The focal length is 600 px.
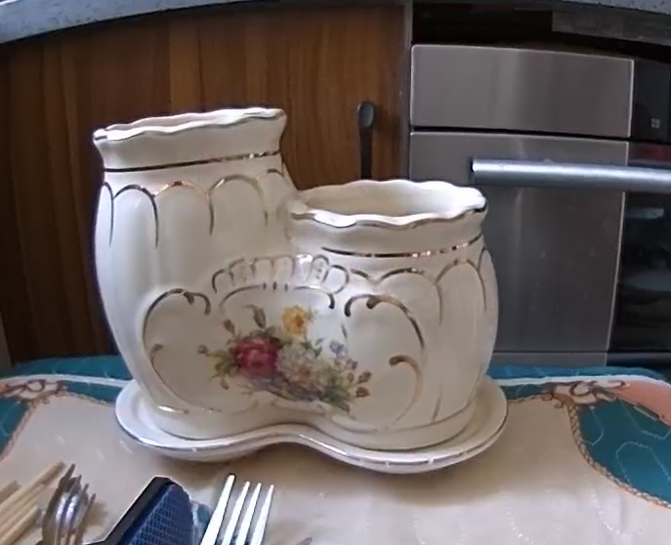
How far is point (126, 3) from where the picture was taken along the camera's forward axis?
1.579ft

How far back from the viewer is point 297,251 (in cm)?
22.8

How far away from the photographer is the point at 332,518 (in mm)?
225

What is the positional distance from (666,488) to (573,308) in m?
0.339

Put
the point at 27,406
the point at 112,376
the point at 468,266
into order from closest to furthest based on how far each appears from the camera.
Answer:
the point at 468,266
the point at 27,406
the point at 112,376

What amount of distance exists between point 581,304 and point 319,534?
406 millimetres

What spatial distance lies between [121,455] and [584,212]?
42.9cm

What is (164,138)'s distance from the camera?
8.30 inches

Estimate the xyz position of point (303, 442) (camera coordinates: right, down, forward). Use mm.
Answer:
(-15, 71, 247)

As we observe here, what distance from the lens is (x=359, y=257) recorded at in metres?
0.212

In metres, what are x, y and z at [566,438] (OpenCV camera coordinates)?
(0.108, 0.079, 0.262)

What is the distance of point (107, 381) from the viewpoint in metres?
0.338

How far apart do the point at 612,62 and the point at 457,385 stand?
385mm

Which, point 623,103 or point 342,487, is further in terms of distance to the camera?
point 623,103

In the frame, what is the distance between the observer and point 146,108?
1.750 feet

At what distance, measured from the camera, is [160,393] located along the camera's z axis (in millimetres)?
245

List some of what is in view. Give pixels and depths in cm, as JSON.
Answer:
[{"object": "silver fork", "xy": [226, 544], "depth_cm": 20.9}]

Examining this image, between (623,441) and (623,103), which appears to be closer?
(623,441)
